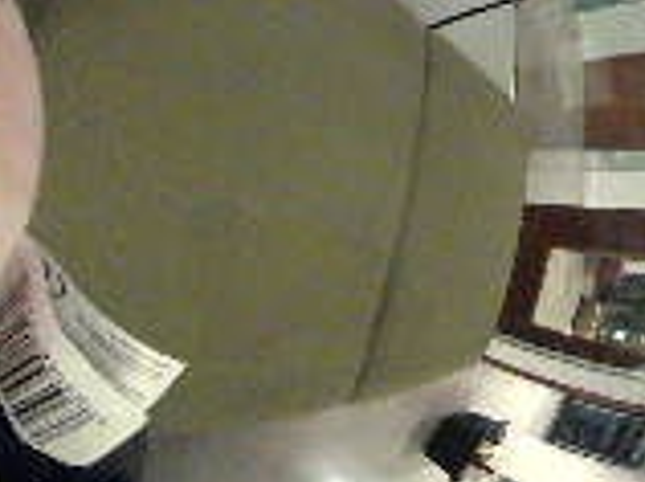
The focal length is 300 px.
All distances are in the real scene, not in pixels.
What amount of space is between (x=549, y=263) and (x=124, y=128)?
197.5 centimetres

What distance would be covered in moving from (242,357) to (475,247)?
55.0 cm

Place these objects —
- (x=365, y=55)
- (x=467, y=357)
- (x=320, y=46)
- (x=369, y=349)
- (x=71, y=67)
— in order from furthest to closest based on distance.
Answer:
(x=467, y=357), (x=369, y=349), (x=365, y=55), (x=320, y=46), (x=71, y=67)

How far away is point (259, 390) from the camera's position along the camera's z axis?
430 millimetres

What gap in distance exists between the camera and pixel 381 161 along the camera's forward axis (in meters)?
0.458

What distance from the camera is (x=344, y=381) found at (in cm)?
52.9

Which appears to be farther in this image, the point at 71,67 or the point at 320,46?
the point at 320,46

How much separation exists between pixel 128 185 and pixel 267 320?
0.240 metres

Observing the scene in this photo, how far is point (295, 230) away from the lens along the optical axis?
15.67 inches

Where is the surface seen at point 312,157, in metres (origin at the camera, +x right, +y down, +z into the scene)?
(-0.012, -0.107, 0.387)

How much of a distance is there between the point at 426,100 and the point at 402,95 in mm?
68

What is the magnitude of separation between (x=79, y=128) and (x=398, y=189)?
448mm

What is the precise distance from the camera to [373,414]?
1380mm

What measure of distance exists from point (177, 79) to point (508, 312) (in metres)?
1.961

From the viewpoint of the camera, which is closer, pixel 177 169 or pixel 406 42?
pixel 177 169

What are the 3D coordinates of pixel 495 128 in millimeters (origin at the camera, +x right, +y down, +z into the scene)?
(436, -251, 666)

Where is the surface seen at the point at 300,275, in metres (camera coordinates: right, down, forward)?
(-0.029, 0.047, 0.418)

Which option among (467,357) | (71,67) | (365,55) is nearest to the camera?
(71,67)

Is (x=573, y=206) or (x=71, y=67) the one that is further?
(x=573, y=206)

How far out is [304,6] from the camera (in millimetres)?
325

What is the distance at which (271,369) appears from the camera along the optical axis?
0.432 metres

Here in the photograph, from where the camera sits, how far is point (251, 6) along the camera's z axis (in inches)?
11.29

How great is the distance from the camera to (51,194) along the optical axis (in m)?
0.229
